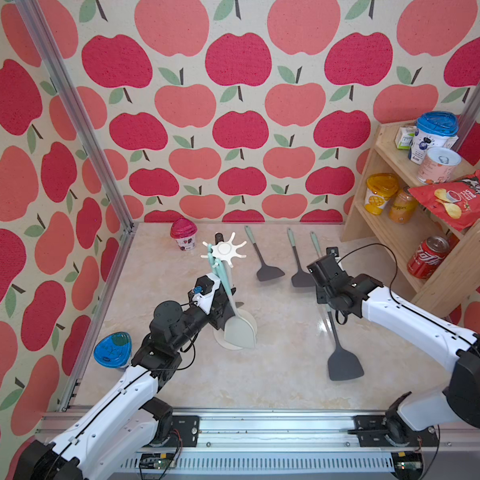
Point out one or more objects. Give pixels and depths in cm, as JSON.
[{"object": "pink lid yogurt cup", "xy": [183, 231], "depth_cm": 107.2}, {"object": "blue plastic bowl", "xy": [113, 350], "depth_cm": 79.2}, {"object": "small green white carton", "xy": [405, 134], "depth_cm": 79.7}, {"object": "yellow mango cup", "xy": [381, 186], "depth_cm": 90.9}, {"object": "wooden shelf unit", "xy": [435, 263], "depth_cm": 73.6}, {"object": "pink tin can", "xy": [437, 165], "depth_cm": 68.1}]
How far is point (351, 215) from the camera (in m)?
1.065
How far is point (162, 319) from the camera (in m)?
0.578
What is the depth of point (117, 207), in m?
1.183
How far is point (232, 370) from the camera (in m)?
0.858
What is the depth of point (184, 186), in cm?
113.2
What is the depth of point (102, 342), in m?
0.792
